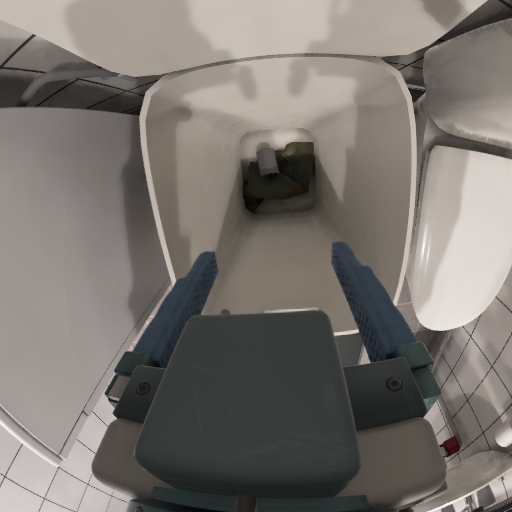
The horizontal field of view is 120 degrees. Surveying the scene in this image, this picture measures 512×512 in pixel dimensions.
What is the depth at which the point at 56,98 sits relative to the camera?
34.5 cm

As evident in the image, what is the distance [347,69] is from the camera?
221 mm

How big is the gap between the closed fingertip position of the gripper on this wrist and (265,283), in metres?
0.317

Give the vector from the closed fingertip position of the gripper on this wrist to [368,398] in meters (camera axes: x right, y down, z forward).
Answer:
(0.015, 0.033, -0.121)

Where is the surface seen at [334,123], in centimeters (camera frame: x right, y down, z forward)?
(17.4, -29.4, 46.7)

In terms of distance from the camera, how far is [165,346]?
87mm

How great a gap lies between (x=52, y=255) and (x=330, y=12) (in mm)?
430

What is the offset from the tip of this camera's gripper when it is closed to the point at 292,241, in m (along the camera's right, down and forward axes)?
(0.084, -0.039, 0.465)

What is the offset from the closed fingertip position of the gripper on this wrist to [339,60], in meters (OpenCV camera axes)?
(0.081, -0.219, 0.030)

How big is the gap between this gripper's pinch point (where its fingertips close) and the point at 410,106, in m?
0.244

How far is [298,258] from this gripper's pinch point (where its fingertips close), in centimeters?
39.3

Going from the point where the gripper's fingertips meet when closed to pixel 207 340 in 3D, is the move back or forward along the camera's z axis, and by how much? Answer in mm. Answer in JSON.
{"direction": "back", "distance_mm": 124}

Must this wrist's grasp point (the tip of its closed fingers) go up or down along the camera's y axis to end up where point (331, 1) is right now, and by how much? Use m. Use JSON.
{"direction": "up", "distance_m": 0.193}

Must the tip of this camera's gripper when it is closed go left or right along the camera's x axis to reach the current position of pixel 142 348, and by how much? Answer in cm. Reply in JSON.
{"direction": "left", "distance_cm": 5.7}

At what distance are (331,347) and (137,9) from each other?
222 mm

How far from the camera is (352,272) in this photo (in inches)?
4.77

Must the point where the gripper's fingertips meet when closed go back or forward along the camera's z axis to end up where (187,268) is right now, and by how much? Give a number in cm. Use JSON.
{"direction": "forward", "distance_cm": 19.4}

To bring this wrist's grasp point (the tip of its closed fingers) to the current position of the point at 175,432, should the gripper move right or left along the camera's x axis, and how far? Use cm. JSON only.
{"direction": "left", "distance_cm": 2.3}

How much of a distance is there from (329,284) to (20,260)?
507 mm

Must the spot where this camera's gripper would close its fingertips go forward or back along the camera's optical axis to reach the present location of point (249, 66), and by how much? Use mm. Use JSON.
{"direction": "forward", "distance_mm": 49}
